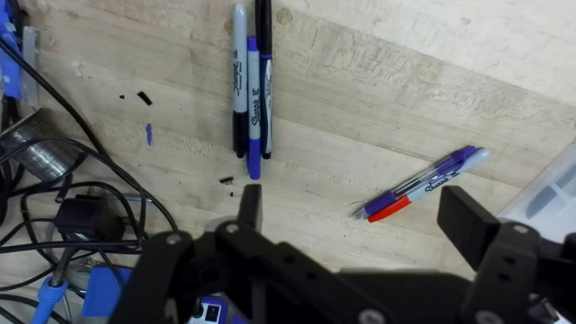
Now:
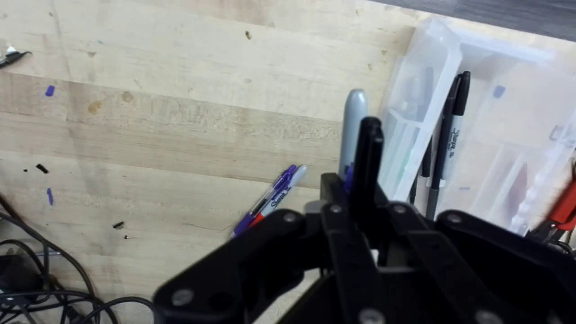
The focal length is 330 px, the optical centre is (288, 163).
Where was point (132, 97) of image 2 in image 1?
[291, 18]
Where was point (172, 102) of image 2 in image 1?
[345, 36]
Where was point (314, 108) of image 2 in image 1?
[538, 76]
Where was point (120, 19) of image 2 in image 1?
out of view
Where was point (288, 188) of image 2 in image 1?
[455, 173]
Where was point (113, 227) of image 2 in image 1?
[220, 181]
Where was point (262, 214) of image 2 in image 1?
[408, 197]
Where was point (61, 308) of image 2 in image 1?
[141, 253]
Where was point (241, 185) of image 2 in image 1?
[393, 158]
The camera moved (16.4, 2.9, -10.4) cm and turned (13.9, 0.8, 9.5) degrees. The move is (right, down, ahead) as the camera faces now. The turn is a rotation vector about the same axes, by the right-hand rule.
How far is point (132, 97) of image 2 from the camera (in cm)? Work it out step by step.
Match in image 1: (291, 18)
Lens distortion: small
Without the rotation = (291, 18) rotated by (-13.9, -0.8, -9.5) degrees = (270, 107)
Disparity in x = 270 - 132 = 138 px
Pixels from centre = 270 - 288 = -18 px
Depth = (focal length * move right - pixels from centre * move ahead) / disparity = (330 * 16.4 - (-18) * (-10.4)) / 138 = (5412 - 187.2) / 138 = 5224.8 / 138 = 37.9 cm
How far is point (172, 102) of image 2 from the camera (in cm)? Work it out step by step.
Match in image 1: (345, 36)
Lens distortion: small
Without the rotation = (345, 36) rotated by (-13.9, -0.8, -9.5) degrees = (323, 115)
Disparity in x = 323 - 172 = 151 px
Pixels from centre = 323 - 288 = 35 px
Depth = (focal length * move right - pixels from centre * move ahead) / disparity = (330 * 16.4 - 35 * (-10.4)) / 151 = (5412 - (-364)) / 151 = 5776 / 151 = 38.3 cm
